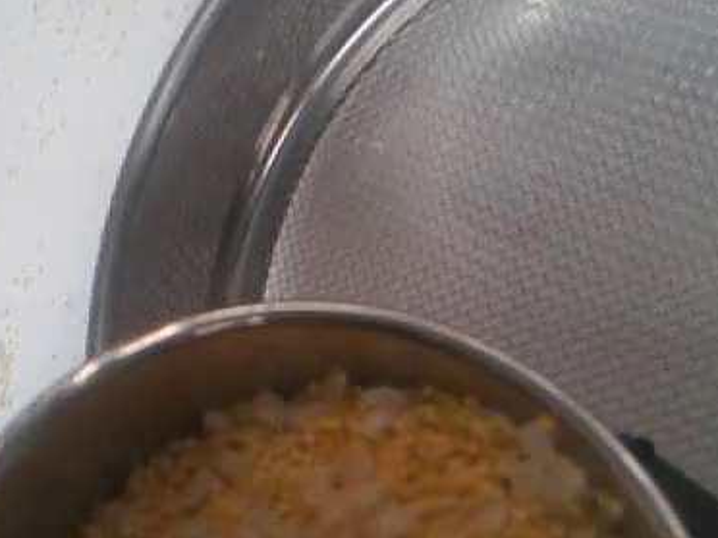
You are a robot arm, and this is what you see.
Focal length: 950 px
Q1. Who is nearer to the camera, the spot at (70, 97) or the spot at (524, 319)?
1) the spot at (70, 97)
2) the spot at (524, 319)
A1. 2

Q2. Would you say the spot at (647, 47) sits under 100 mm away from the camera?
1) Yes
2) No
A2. 2

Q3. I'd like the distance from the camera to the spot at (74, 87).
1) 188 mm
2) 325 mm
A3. 2

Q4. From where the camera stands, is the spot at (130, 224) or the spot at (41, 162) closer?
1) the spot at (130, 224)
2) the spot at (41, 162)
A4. 1

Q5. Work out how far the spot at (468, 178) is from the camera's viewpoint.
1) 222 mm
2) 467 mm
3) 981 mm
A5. 1

